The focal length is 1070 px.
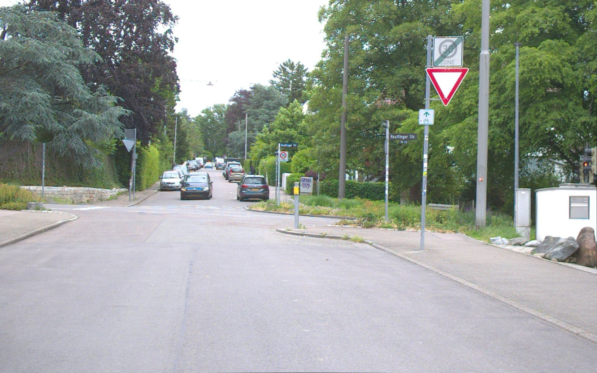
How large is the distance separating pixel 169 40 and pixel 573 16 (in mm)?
33535

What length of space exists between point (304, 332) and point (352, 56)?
49125 millimetres

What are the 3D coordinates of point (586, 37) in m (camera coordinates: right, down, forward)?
(12.38, -6.16, 45.45)

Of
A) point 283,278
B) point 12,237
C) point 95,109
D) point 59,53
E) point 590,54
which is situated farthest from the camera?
point 95,109

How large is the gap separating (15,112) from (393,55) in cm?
2003

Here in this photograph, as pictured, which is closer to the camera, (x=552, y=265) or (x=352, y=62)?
(x=552, y=265)

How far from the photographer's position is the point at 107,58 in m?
60.5

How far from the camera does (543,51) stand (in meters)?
42.8

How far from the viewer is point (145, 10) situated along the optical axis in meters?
70.0

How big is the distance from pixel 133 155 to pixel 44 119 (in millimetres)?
25030

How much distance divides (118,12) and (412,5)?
826 inches

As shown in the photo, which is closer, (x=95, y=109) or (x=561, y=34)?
(x=561, y=34)

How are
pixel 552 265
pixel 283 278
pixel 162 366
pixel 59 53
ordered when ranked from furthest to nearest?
1. pixel 59 53
2. pixel 552 265
3. pixel 283 278
4. pixel 162 366

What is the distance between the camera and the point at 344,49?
60.8 meters

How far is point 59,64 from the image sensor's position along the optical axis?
55107 mm

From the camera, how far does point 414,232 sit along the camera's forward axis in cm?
2707

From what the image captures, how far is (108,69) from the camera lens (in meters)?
70.6

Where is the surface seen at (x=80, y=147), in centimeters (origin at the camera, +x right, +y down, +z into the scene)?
(-1178, -193, 5816)

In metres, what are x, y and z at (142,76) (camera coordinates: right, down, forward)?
(-10.36, -7.08, 71.57)

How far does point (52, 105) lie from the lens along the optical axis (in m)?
53.7

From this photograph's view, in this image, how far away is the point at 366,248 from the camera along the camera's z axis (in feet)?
72.9

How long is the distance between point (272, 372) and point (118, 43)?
65.9m
